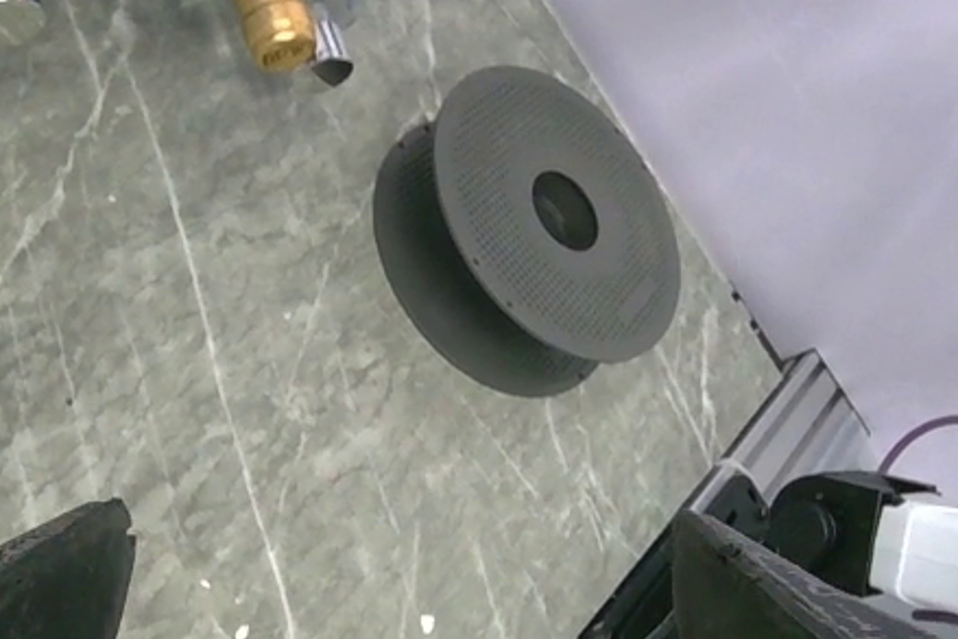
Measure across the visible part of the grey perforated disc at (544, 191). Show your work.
Actual size ≈ 19.6 cm
Edges: (483, 70), (628, 359)
Apparent size = √((628 − 483)² + (359 − 70)²) = 323 px
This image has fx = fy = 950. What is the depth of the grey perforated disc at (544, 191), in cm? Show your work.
Depth = focal length × actual size ÷ apparent size = 950 × 19.6 ÷ 323 = 57.6 cm
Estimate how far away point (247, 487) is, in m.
0.468
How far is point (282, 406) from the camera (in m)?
0.495
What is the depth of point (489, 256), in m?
0.523
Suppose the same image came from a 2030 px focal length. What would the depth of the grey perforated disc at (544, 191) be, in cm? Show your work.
Depth = focal length × actual size ÷ apparent size = 2030 × 19.6 ÷ 323 = 123.2 cm
